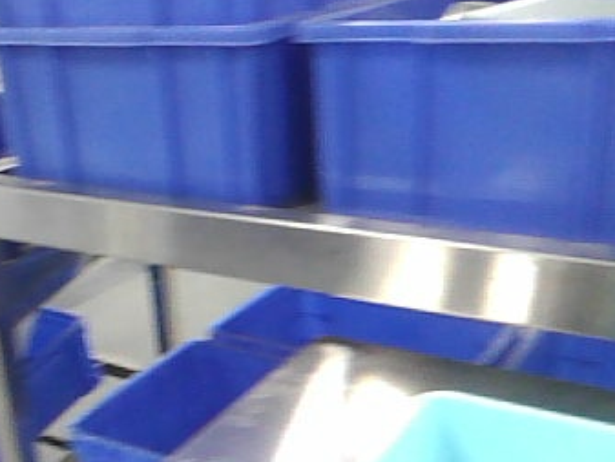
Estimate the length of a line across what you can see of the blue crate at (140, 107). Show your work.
Real span ≈ 15.7 cm
Opposite edges: (139, 28), (142, 191)
Apparent span = √((142 − 139)² + (191 − 28)²) = 163 px
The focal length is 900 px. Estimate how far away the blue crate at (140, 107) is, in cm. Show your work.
Depth = focal length × real span / apparent span = 900 × 15.7 / 163 = 86.7 cm
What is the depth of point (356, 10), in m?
0.84
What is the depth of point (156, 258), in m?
0.87
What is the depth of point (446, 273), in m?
0.70
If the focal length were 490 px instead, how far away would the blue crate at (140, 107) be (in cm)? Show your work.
Depth = focal length × real span / apparent span = 490 × 15.7 / 163 = 47.2 cm
